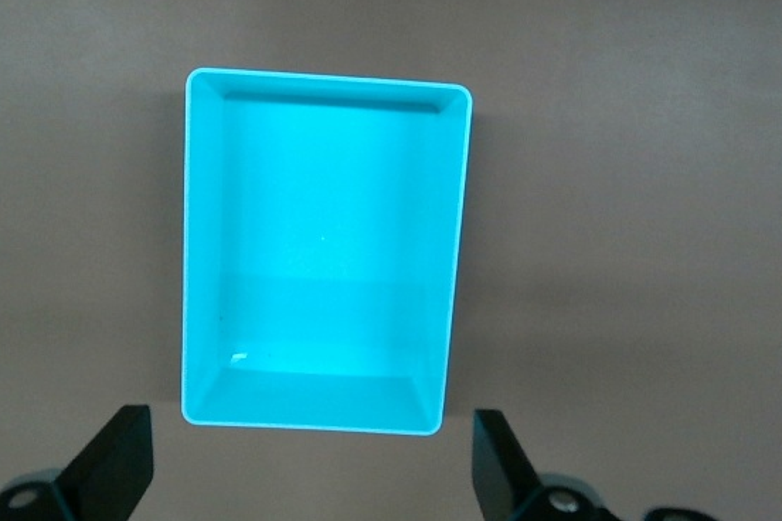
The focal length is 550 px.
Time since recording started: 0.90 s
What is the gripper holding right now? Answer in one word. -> Nothing
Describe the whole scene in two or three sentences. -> A rectangular bright blue plastic bin sits on a plain grey-brown surface, seen from above, and it looks empty apart from a tiny pale mark or scrap near one end. Two black gripper fingers reach in from the bottom corners of the view.
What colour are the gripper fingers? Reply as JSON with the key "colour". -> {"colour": "black"}
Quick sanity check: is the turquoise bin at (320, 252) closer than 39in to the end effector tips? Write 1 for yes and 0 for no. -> 1
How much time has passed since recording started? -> 0.90 seconds
